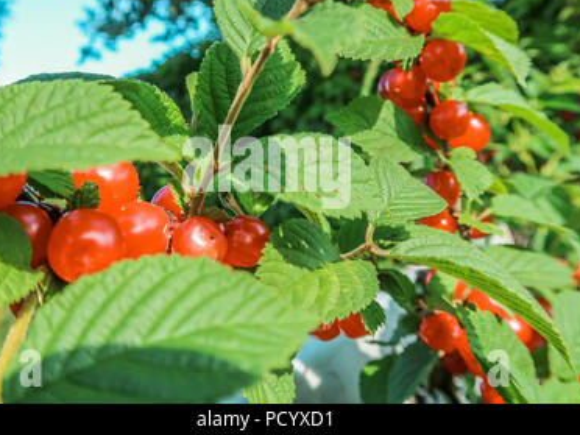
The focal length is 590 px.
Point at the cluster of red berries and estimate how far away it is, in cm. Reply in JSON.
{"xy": [342, 326], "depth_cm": 15.9}
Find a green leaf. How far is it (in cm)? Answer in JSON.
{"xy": [159, 334], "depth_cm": 8.8}
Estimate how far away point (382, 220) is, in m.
0.151
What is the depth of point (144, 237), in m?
0.114
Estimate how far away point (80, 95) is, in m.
0.096
